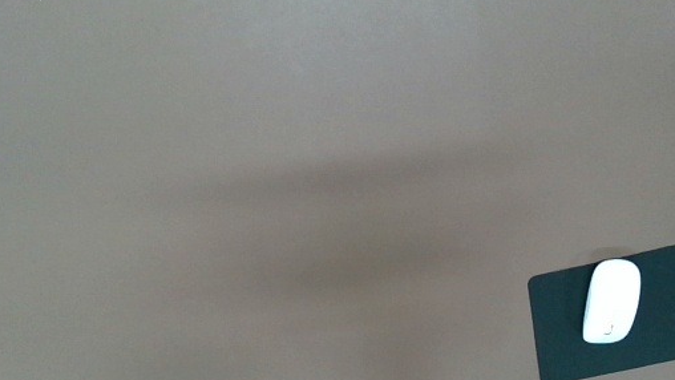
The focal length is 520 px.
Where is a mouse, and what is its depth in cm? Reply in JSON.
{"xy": [615, 281], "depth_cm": 59.0}
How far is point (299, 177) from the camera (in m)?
0.557
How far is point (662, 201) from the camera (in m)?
0.571
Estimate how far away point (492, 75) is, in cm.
51.9
